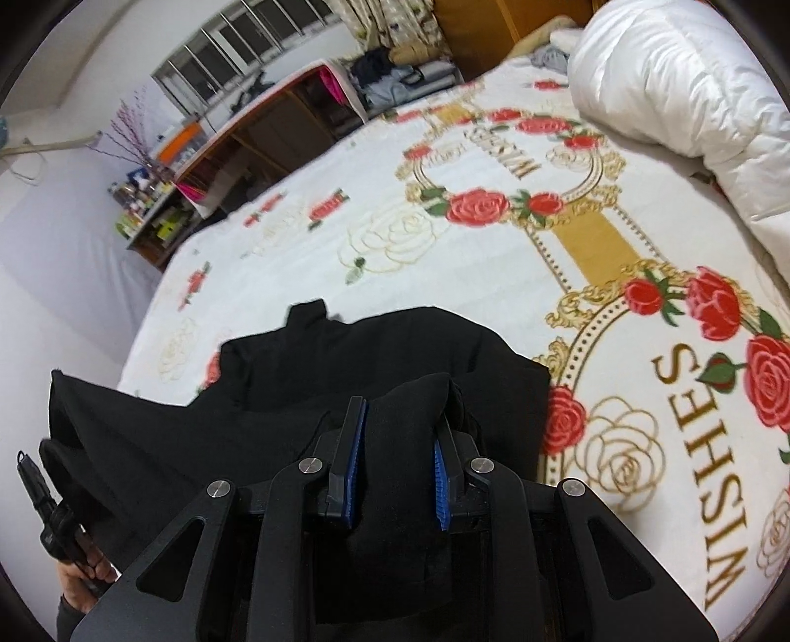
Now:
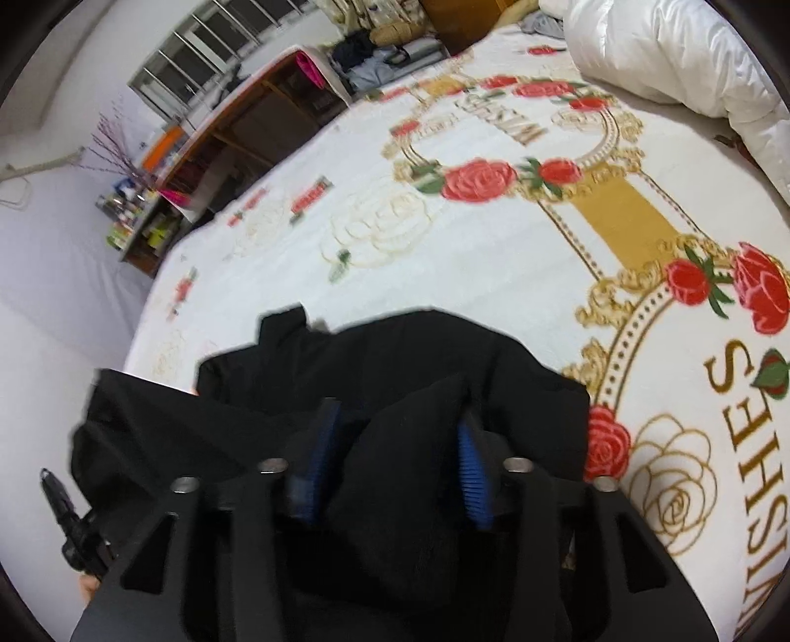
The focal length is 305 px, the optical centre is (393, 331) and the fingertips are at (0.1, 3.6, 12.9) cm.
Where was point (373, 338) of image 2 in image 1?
[388, 326]
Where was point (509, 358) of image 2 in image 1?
[490, 347]
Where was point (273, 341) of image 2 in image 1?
[301, 324]
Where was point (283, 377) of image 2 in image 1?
[309, 355]
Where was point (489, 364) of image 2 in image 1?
[474, 349]
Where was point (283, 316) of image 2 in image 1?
[308, 306]
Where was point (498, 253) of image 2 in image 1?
[489, 268]
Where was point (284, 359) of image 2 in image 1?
[311, 341]
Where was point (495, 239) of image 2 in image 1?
[488, 257]
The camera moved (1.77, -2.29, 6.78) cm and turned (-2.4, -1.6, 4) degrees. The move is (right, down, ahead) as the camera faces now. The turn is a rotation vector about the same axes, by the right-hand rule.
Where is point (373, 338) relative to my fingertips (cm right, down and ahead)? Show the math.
In image 1: (388, 326)
Lens distortion: small
With the camera's turn undone = (388, 326) rotated by (2.4, 1.6, -4) degrees = (396, 313)
Shift in y = 313 − 338 = -25 px
Pixels from centre = 313 − 331 = -18 px
Depth = (focal length × move down − pixels from centre × move ahead) / shift = (305 × (-2.29) − (-18) × 6.78) / (-25) = (-698.45 − (-122.04)) / (-25) = -576.41 / (-25) = 23.1 cm
Right of the camera = (x − centre x) × depth / focal length = (373 − 393) × 23.1 / 305 = -1.5 cm
Down from the camera = (y − centre y) × depth / focal length = (338 − 331) × 23.1 / 305 = 0.5 cm
Offset = (right, down, depth) − fingertips = (-1.5, 0.5, 23.1) − (0.1, 3.6, 12.9) = (-1.6, -3.1, 10.2) cm
Between the fingers? no
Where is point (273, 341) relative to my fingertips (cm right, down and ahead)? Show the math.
In image 1: (301, 324)
Lens distortion: too large to triangulate
Depth ≈ 27.4 cm
Right of the camera ≈ -11.4 cm
Down from the camera ≈ 0.9 cm
Offset = (right, down, depth) − fingertips = (-11.4, 0.9, 27.4) − (0.1, 3.6, 12.9) = (-11.5, -2.7, 14.5) cm
Between the fingers? no
